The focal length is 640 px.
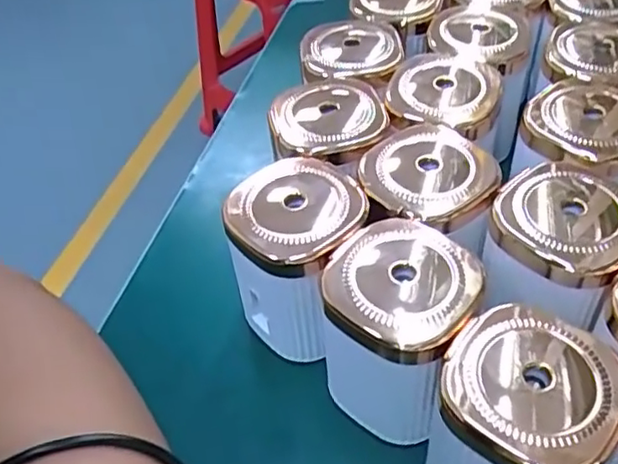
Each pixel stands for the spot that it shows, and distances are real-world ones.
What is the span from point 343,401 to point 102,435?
0.349 ft

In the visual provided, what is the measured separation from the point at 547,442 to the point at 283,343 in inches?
5.15

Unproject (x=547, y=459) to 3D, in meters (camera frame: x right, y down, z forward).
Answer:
(0.070, 0.066, 0.188)

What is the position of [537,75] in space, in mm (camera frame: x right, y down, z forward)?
(121, -83, 334)

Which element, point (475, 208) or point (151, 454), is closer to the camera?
point (151, 454)

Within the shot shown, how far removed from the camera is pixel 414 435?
0.848ft

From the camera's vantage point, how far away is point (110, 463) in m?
0.209

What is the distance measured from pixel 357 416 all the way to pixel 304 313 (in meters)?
0.051

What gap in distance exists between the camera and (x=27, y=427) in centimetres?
21.2

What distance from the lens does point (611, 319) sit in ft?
0.742

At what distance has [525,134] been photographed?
0.298 m

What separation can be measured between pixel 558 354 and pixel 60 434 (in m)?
0.186

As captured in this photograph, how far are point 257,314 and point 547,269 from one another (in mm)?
131

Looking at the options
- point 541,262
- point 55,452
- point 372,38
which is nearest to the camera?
point 55,452

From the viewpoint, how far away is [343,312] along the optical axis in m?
0.229

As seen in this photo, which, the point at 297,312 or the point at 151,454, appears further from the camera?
the point at 297,312

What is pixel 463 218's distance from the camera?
26.0 cm

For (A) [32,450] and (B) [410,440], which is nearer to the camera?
(A) [32,450]

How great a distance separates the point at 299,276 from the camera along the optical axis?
0.249 meters

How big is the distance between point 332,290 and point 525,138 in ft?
0.433

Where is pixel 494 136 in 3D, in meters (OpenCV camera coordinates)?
(0.098, -0.050, 0.334)

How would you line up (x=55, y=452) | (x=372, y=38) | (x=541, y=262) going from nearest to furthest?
(x=55, y=452) → (x=541, y=262) → (x=372, y=38)

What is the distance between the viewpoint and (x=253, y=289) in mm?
275
